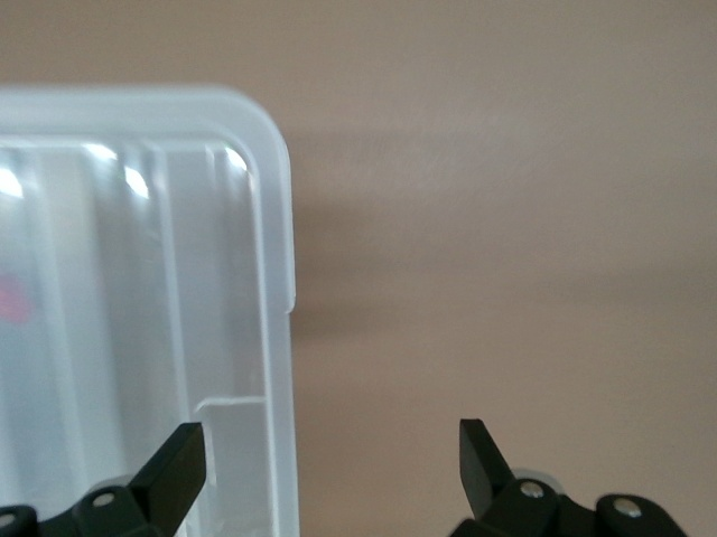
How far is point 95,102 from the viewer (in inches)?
8.30

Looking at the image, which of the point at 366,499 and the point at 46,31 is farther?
the point at 366,499

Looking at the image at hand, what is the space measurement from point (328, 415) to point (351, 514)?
0.369 feet

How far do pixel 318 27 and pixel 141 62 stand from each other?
0.151 meters

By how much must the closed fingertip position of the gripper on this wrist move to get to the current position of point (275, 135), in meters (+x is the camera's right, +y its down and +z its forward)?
(-0.032, -0.127, 0.052)

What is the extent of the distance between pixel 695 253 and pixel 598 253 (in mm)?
91

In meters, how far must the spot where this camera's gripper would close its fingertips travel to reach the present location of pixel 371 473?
0.308

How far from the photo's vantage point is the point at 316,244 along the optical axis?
0.391m

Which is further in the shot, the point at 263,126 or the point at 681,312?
the point at 681,312

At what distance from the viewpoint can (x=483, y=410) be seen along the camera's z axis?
424mm

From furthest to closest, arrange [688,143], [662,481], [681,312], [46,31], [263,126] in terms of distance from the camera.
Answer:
1. [662,481]
2. [681,312]
3. [688,143]
4. [46,31]
5. [263,126]

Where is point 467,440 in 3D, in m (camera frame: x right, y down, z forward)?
(0.033, 0.053, 0.134)

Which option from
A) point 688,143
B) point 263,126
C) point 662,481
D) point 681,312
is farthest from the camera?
point 662,481

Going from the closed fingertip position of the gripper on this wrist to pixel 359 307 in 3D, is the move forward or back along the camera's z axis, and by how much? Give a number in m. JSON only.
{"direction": "forward", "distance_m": 0.239}

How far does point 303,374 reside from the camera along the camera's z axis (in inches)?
16.30

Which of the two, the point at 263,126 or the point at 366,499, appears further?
the point at 366,499

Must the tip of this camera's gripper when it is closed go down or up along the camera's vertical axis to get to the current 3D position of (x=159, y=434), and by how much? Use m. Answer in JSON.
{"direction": "down", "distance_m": 0.084}

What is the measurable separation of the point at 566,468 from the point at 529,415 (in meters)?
0.073

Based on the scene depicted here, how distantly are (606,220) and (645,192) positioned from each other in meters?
0.042

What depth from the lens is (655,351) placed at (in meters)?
0.415

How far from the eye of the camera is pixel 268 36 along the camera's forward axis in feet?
1.173

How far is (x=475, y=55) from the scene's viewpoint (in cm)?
36.3

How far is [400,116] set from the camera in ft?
1.220

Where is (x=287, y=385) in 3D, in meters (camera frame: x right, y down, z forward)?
(-0.041, 0.064, 0.241)

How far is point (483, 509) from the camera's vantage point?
11.8cm

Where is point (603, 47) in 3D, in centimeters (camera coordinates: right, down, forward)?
(20.5, -18.9, 36.4)

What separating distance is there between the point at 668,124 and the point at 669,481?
35.4 centimetres
